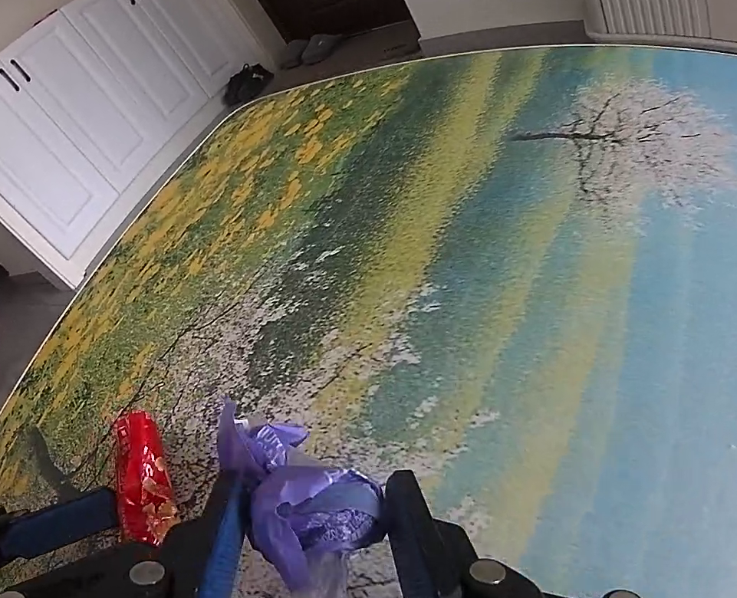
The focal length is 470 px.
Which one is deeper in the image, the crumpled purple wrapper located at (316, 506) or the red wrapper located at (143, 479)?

The red wrapper.

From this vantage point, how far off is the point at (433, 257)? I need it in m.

0.198 m.

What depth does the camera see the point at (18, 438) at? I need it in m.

0.256 m.

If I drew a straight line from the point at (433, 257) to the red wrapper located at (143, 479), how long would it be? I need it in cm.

14.7 cm.

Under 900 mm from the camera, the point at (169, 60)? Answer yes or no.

No.

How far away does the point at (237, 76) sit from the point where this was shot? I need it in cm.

219.4 cm.

